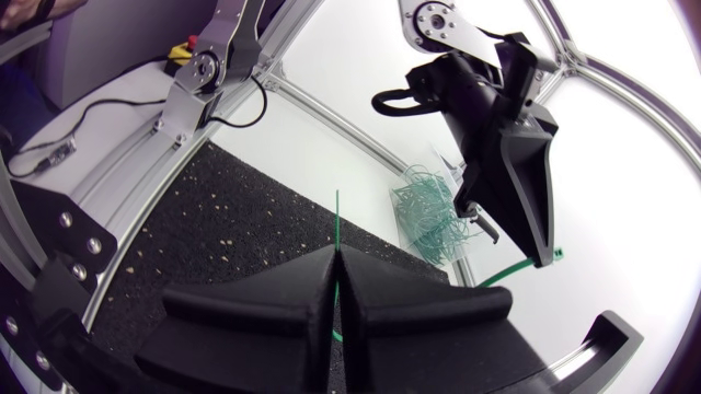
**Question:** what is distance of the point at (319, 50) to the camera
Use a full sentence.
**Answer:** The camera sees the point at (319, 50) at a depth of 603 millimeters.

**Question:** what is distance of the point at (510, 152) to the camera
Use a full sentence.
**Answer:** The camera sees the point at (510, 152) at a depth of 124 millimeters.

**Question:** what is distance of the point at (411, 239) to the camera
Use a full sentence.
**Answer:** The camera sees the point at (411, 239) at a depth of 499 millimeters.

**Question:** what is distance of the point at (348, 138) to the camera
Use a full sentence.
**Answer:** The camera sees the point at (348, 138) at a depth of 726 millimeters.

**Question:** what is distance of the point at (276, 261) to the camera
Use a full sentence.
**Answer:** The camera sees the point at (276, 261) at a depth of 285 millimeters.

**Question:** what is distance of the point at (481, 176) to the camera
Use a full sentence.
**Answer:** The camera sees the point at (481, 176) at a depth of 146 millimeters.

